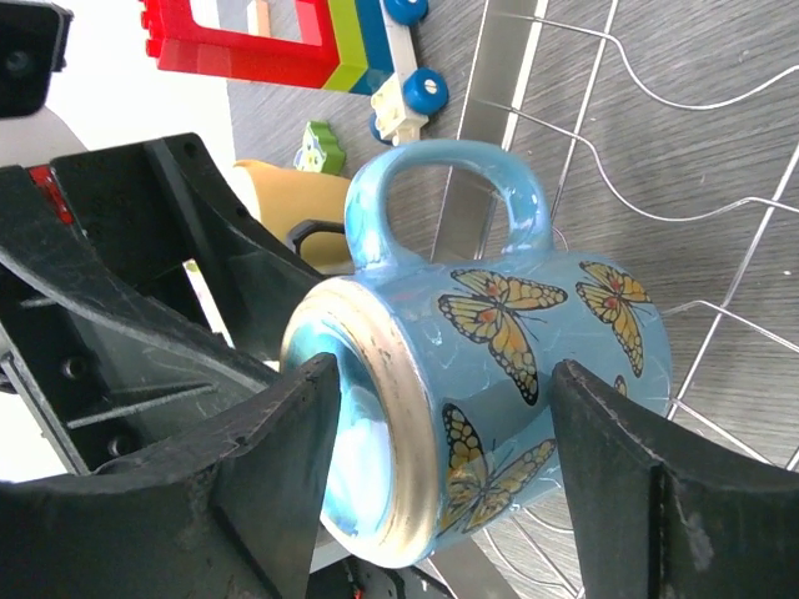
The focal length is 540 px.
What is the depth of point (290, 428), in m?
0.107
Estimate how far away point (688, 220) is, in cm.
23.3
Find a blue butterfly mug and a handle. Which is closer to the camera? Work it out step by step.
Blue butterfly mug: pixel (447, 336), depth: about 13.6 cm
Handle: pixel (377, 252), depth: about 15.9 cm
Depths: 13.6 < 15.9
Closer to the camera: blue butterfly mug
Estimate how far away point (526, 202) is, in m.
0.182
